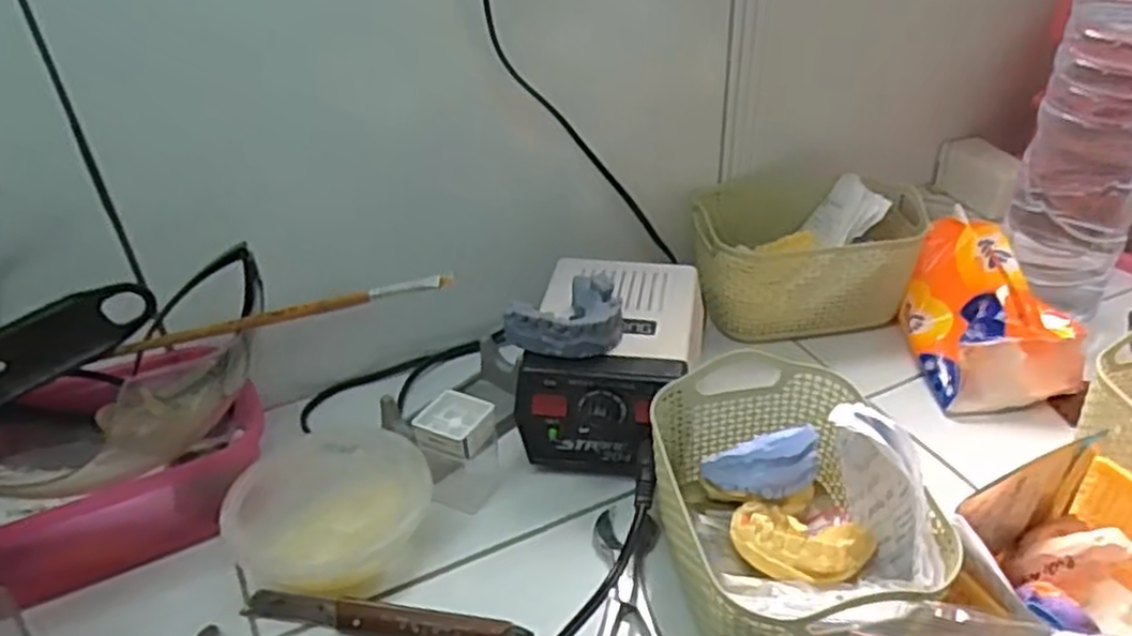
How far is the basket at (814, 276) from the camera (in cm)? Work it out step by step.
Edges: (692, 224), (928, 224)
Real span ~ 18.4 cm
Span in the image = 928 - 692 = 236 px
Focal length ~ 820 px
Depth = focal length * real span / span in the image = 820 * 18.4 / 236 = 63.9 cm
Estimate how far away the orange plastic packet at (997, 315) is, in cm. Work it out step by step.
Edges: (959, 210), (959, 415)
Real span ~ 15.1 cm
Span in the image = 415 - 210 = 205 px
Depth = focal length * real span / span in the image = 820 * 15.1 / 205 = 60.4 cm
